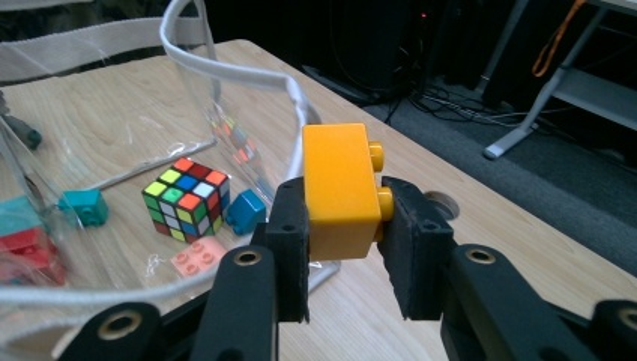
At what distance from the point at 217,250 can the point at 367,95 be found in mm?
1681

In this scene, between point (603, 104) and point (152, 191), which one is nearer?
point (152, 191)

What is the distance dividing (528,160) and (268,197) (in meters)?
1.682

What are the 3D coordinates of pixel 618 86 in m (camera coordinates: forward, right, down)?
(1.469, 1.356, -0.425)

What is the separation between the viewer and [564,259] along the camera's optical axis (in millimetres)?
368

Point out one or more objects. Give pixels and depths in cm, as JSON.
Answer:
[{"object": "yellow-orange brick", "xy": [338, 161], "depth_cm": 9.3}]

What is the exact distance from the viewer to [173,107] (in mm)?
490

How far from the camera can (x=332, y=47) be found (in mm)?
1699

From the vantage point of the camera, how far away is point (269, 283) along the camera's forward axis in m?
0.061

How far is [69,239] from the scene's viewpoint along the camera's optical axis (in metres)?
0.314

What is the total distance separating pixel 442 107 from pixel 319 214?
2021mm

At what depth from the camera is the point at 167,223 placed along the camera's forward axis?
0.310m

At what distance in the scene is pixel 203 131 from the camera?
45.7 cm

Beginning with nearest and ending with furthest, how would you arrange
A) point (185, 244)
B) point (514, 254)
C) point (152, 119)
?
point (185, 244) → point (514, 254) → point (152, 119)

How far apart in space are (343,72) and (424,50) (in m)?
0.525

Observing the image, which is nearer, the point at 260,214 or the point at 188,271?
the point at 188,271

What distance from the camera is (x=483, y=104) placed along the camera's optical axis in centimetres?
200.1

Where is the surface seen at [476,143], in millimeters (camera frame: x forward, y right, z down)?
(1694, 826, -192)
